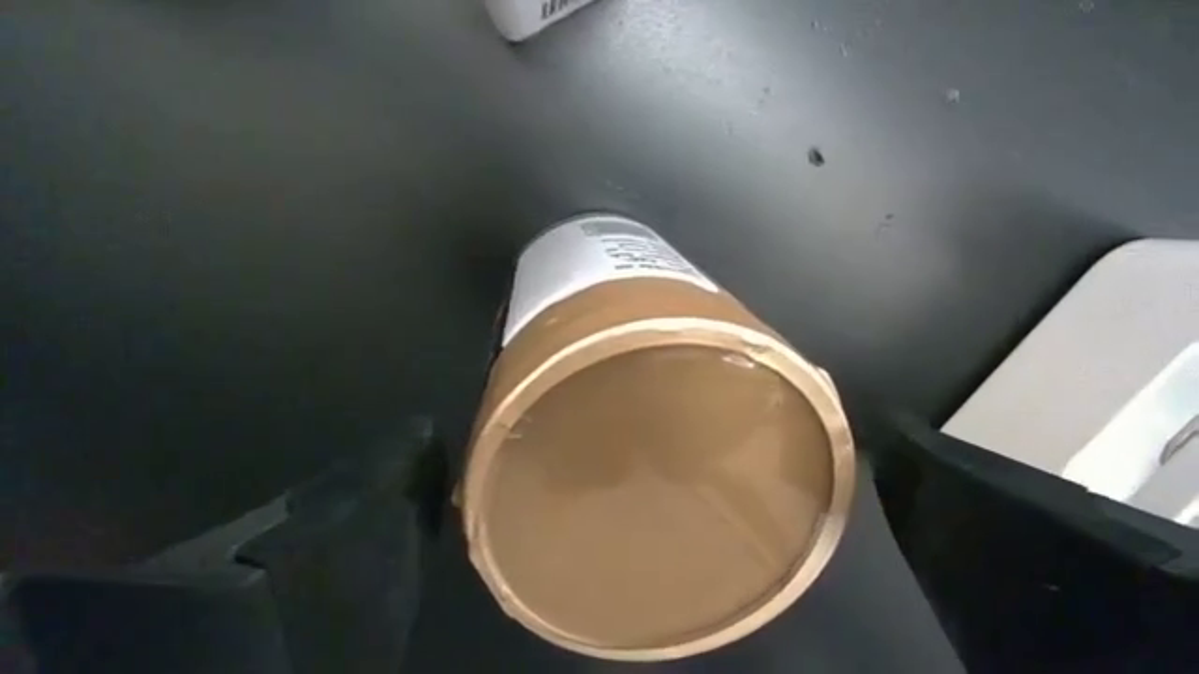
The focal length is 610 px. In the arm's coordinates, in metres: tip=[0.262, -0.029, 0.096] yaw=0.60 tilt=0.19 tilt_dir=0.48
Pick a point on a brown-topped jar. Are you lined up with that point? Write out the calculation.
Brown-topped jar: at (656, 491)
Going straight down, the gripper lands at: (661, 448)
Gap right in the image: about -0.004 m
Gap up in the image: about 0.000 m
Image right, in the arm's axes = (cos(yaw), sin(yaw)) = (cos(0.60), sin(0.60)) = (0.825, 0.565)
Image up, in the arm's axes = (-sin(yaw), cos(yaw)) = (-0.565, 0.825)
Move = gap right * image right + gap up * image up = -0.004 * (0.825, 0.565) + 0.000 * (-0.565, 0.825) = (-0.003, -0.002) m
New position = tip + move = (0.262, -0.029) + (-0.003, -0.002) = (0.259, -0.031) m
Length of the move = sqrt((-0.003)^2 + (-0.002)^2) = 0.004 m
Lined up (within 0.02 m)? 0.004 < 0.02, so yes
